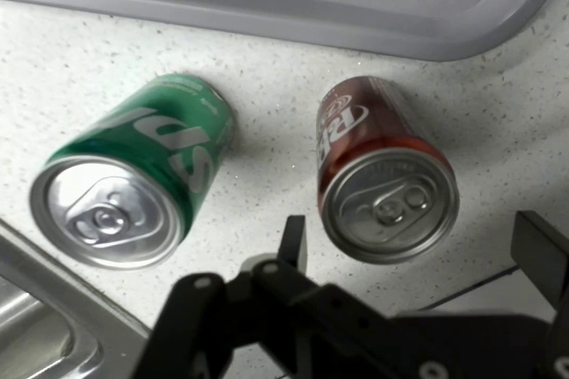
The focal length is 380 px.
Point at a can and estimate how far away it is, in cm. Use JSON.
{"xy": [121, 185], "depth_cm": 13.8}
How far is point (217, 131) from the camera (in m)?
0.197
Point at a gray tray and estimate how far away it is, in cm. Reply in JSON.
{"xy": [421, 29], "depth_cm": 20.6}
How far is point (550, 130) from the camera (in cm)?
25.1
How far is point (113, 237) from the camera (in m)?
0.148
